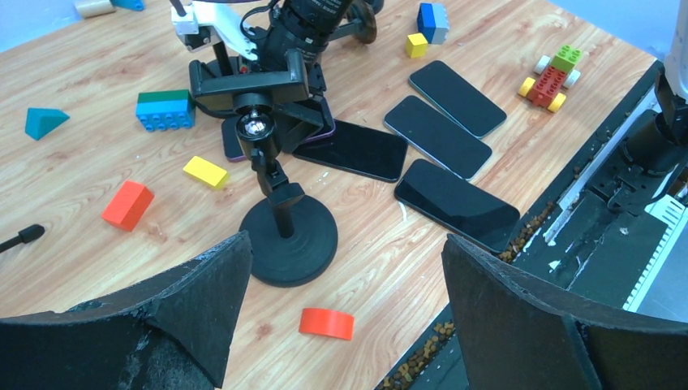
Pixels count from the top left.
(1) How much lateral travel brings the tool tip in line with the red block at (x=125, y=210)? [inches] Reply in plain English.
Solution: The sideways correction needed to align the end effector with the red block at (x=125, y=210) is 9.7 inches to the left.
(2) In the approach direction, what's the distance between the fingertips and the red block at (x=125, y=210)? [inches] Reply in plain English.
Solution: To be level with the red block at (x=125, y=210), the gripper must still advance 5.9 inches.
